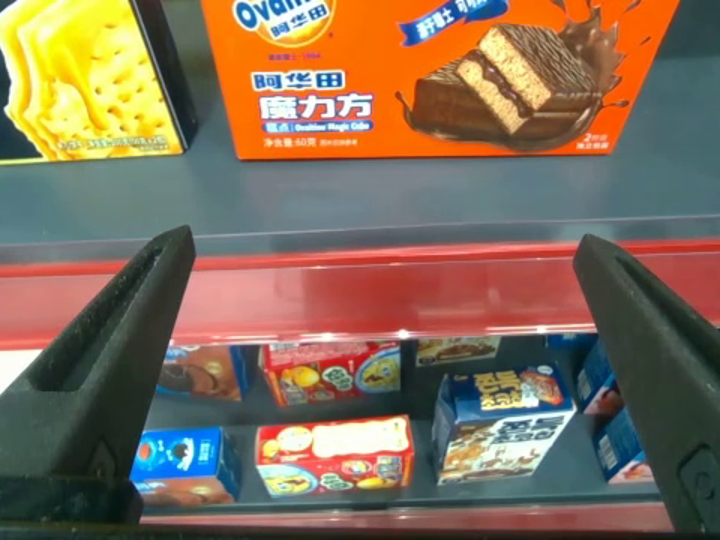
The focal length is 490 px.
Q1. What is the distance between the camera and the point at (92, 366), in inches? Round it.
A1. It's 3 inches away.

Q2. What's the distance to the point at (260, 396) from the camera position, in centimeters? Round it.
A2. The point at (260, 396) sits about 56 centimeters away.

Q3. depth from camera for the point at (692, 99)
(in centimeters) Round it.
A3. 26 centimeters or so.

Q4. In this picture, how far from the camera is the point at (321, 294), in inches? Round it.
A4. The depth is 8 inches.

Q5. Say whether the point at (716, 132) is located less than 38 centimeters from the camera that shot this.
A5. Yep.

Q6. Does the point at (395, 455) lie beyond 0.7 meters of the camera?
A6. Nope.

